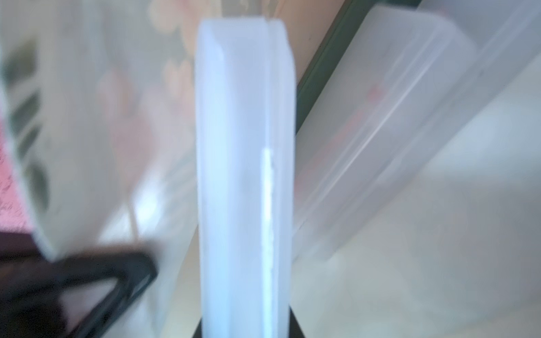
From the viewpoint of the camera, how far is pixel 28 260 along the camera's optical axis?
3.09 inches

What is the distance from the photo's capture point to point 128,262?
87 mm

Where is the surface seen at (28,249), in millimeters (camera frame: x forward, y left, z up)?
(83, 101, -31)

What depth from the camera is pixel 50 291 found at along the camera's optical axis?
0.243 ft

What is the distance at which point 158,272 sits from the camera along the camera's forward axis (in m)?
0.096

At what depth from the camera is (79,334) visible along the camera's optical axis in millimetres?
86

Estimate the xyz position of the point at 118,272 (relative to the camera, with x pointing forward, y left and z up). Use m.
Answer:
(0.086, 0.062, -0.039)

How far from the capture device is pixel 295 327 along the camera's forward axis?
74 millimetres

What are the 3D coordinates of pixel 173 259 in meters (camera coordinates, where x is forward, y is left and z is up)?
(0.103, 0.046, -0.040)

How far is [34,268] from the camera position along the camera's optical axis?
0.243ft

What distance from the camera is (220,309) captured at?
56 millimetres

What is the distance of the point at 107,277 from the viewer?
0.085 metres
